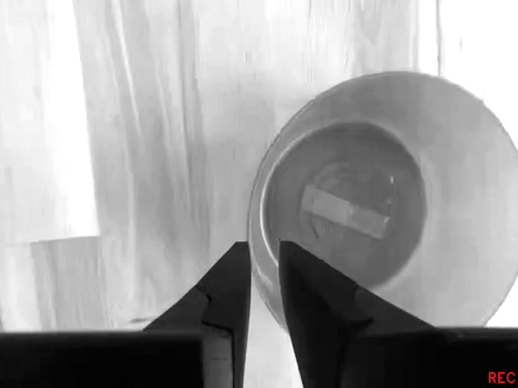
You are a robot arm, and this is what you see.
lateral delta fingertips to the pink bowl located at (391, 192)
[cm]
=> 6.7 centimetres to the right
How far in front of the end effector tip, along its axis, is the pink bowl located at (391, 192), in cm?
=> approx. 6.4 centimetres
